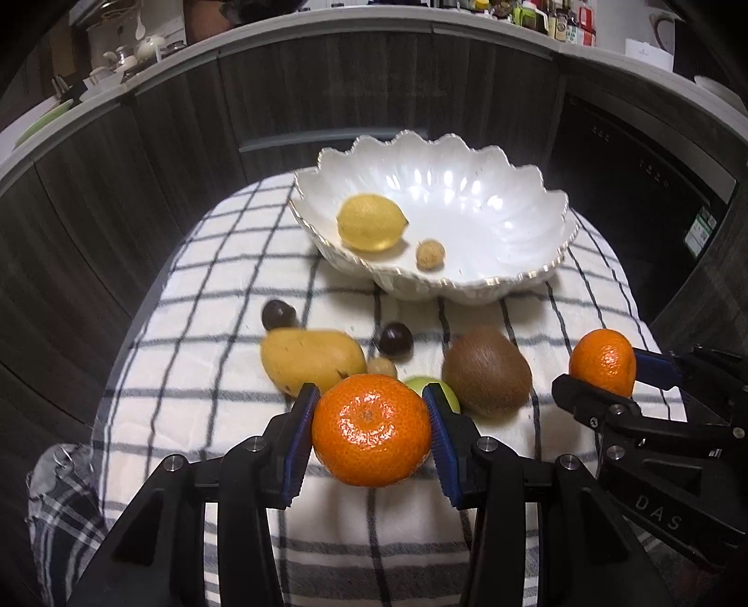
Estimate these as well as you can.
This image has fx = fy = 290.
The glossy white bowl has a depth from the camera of 296mm.
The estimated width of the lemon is 65mm.
